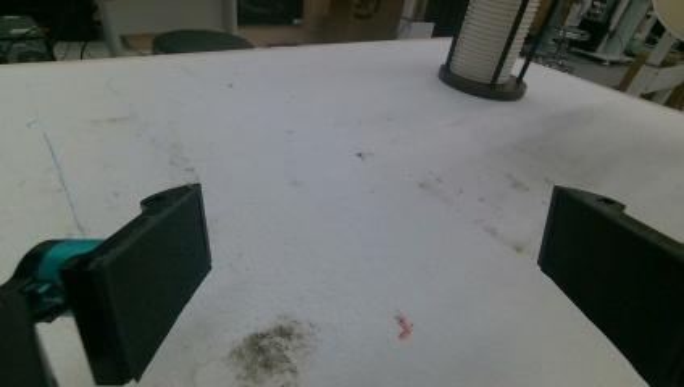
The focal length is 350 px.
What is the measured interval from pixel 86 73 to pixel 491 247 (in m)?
0.351

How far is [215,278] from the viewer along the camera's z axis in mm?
150

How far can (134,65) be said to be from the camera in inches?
13.17

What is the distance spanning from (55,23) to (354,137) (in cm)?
231.8

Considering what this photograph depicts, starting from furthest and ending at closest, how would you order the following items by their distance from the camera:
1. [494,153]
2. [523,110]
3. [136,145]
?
[523,110] → [494,153] → [136,145]

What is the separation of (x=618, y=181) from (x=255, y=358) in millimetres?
308

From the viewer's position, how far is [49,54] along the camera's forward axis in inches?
49.83

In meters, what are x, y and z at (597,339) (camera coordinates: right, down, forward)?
(0.113, 0.065, 0.154)

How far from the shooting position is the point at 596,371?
141mm

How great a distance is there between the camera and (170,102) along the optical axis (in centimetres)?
28.1

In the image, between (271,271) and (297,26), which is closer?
(271,271)

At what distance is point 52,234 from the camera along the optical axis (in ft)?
0.515

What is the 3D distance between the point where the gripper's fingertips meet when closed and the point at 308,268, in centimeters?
6.1

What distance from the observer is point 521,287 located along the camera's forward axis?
172mm

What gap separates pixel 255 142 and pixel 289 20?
284.3 cm

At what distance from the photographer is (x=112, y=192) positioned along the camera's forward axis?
0.185 m

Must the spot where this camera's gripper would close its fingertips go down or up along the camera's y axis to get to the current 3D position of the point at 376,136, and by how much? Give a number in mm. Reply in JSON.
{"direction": "up", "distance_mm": 54}

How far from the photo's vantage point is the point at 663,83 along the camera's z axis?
2393 millimetres

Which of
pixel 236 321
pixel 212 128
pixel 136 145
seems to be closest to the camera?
pixel 236 321

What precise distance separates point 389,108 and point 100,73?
0.858 ft

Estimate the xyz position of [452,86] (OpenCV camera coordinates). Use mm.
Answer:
(132, -128, 418)

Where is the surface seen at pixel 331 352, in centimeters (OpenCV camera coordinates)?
(-0.4, 6.0, 13.2)

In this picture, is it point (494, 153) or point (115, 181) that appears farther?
point (494, 153)

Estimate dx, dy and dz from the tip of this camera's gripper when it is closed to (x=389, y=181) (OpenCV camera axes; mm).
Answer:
(22, -15, 119)

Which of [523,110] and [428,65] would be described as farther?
[428,65]

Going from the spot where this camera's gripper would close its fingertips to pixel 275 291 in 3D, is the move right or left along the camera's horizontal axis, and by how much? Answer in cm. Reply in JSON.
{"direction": "left", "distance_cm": 3.8}

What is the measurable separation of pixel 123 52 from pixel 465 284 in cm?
177.2
